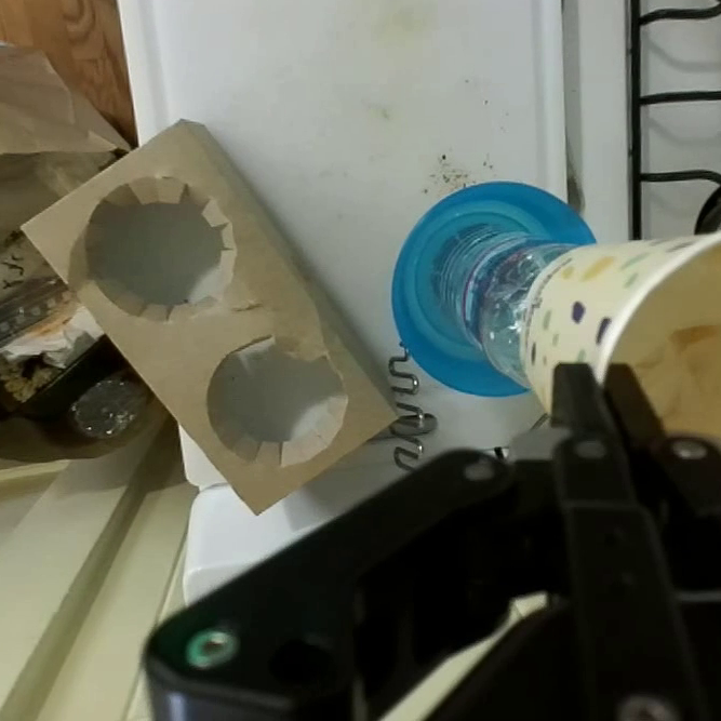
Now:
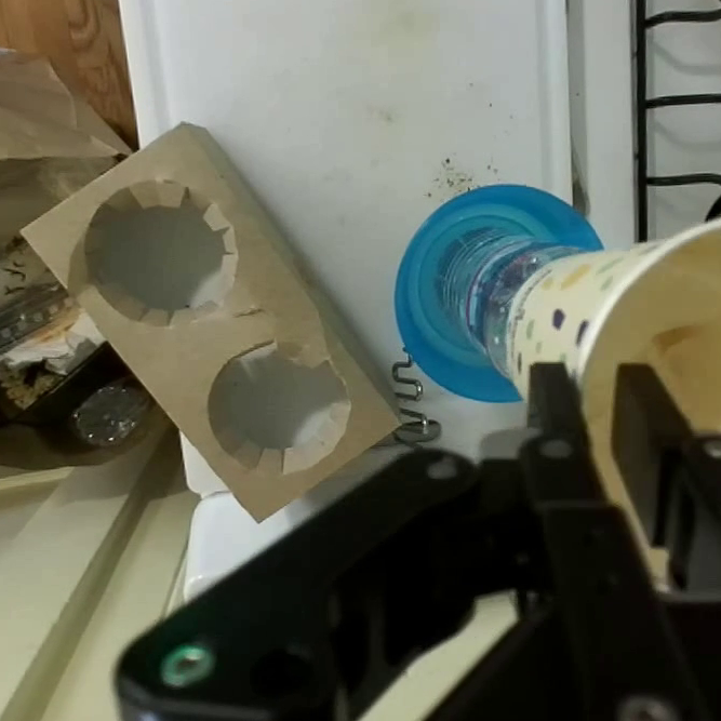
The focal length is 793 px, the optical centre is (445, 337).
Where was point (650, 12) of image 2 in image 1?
[644, 9]
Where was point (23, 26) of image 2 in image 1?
[18, 19]
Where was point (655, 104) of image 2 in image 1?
[650, 101]
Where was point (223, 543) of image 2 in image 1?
[222, 534]
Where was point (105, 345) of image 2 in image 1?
[103, 339]
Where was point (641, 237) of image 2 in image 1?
[635, 234]
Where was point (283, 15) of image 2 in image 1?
[281, 12]
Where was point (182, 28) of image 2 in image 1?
[180, 25]
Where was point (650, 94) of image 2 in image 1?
[644, 91]
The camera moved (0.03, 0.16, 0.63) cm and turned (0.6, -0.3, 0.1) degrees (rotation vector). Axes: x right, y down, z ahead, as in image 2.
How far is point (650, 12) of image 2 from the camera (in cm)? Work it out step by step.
Same point in image 1: (644, 9)
Lens distortion: small
Without the rotation = (644, 9) rotated by (-0.6, 0.3, -0.1) degrees = (647, 18)
Shift in y = 18 - 12 = 6 px, too small to triangulate
Depth by eye ~ 59.6 cm
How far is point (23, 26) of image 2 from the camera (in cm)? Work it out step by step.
Same point in image 1: (18, 19)
Lens distortion: small
Without the rotation = (18, 19) rotated by (-0.6, 0.3, -0.1) degrees = (25, 30)
Shift in y = 30 - 26 = 4 px, too small to triangulate
Depth by eye ~ 130.5 cm
